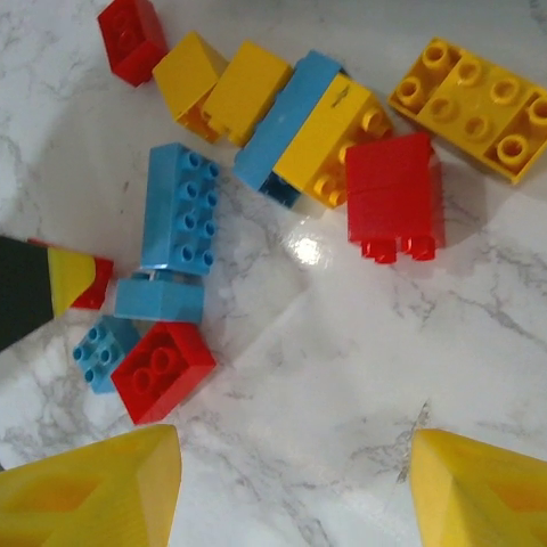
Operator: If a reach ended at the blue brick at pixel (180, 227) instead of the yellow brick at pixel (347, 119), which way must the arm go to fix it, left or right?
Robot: right
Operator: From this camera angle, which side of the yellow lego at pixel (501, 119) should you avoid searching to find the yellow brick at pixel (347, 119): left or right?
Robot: right
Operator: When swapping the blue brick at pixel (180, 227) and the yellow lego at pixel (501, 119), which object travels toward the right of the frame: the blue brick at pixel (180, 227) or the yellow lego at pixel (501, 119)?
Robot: the blue brick
